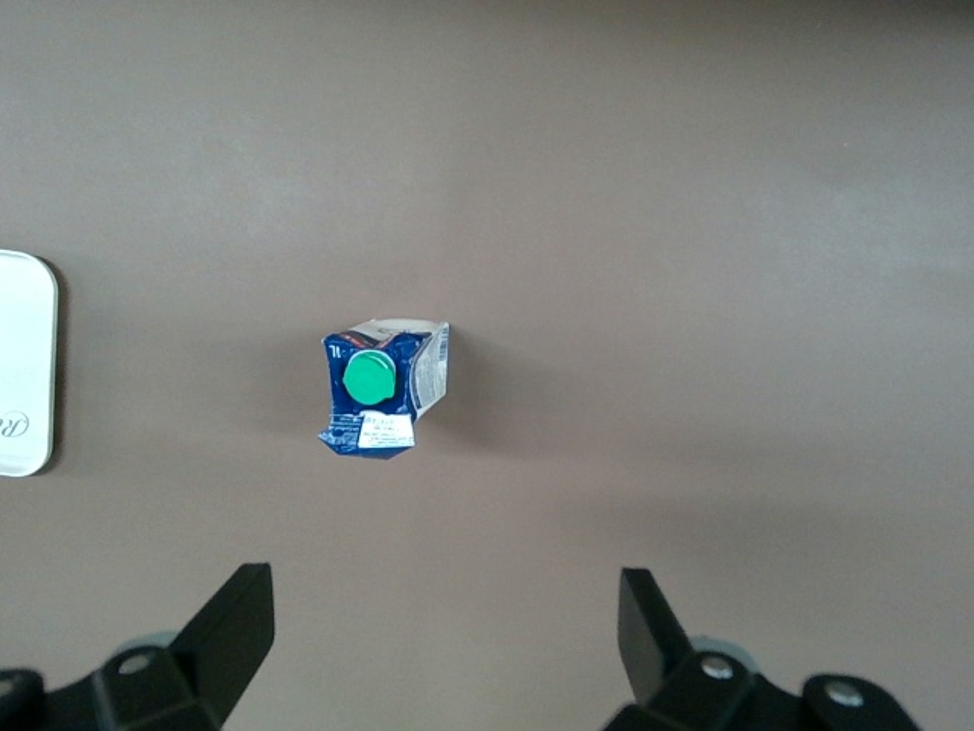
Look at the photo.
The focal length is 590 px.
**Question:** In the wrist image, what vertical offset does the green cap at pixel 370,372 have from the end effector's pointing axis?
Options: up: 3.4 cm | down: 3.4 cm
**Answer:** up: 3.4 cm

**Question:** What lateral correction lines the TCP up with the green cap at pixel 370,372?
Options: right: 6.1 cm | left: 6.1 cm
**Answer:** left: 6.1 cm

**Question:** How much reach is still needed along the approach axis to get level with the green cap at pixel 370,372?
Options: 77.8 cm | 20.2 cm | 49.7 cm | 31.7 cm
**Answer:** 20.2 cm

